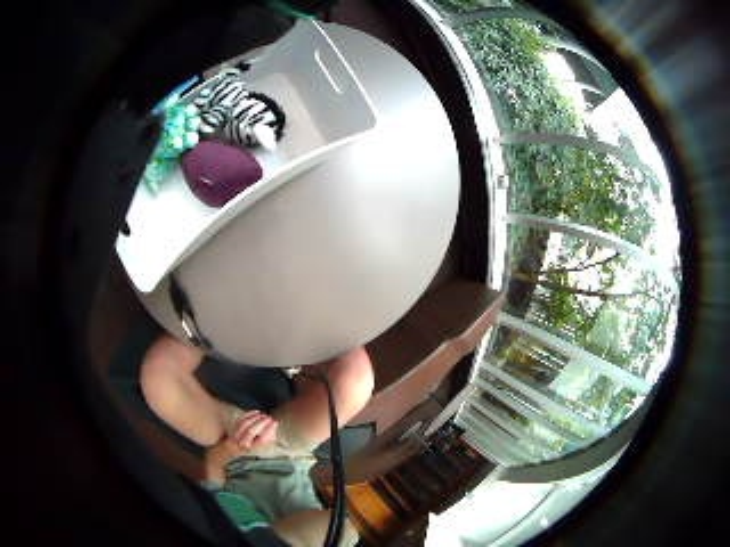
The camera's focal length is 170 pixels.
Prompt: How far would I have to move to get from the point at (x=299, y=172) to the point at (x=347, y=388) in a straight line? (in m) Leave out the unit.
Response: 0.441

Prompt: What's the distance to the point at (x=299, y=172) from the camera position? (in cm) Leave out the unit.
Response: 24.5

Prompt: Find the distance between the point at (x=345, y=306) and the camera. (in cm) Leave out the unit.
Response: 37.4

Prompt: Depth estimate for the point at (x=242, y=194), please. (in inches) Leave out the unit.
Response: 4.7

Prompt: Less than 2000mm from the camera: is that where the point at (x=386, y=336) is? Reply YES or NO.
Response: YES

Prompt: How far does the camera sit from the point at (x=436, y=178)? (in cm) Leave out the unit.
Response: 41.1

